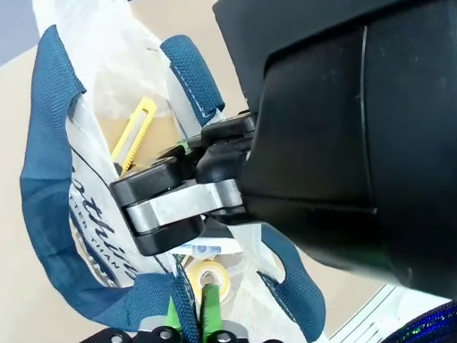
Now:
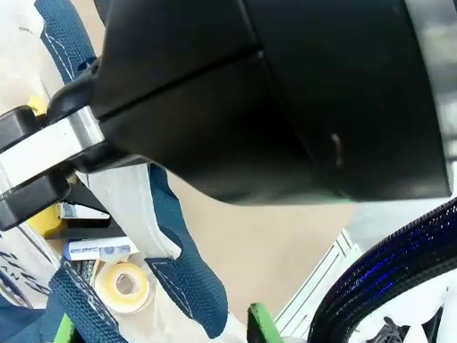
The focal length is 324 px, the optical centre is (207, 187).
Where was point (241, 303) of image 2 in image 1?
hidden
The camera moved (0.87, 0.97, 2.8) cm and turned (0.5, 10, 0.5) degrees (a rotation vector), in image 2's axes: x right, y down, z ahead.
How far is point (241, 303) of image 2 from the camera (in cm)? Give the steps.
Same point in image 1: hidden, so can't triangulate
Depth by eye: about 42.1 cm
